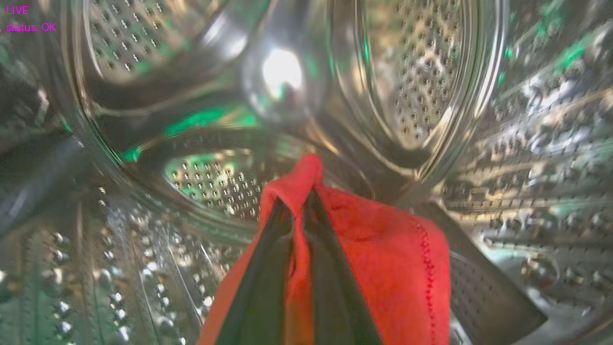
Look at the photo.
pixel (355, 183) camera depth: 32.1 centimeters
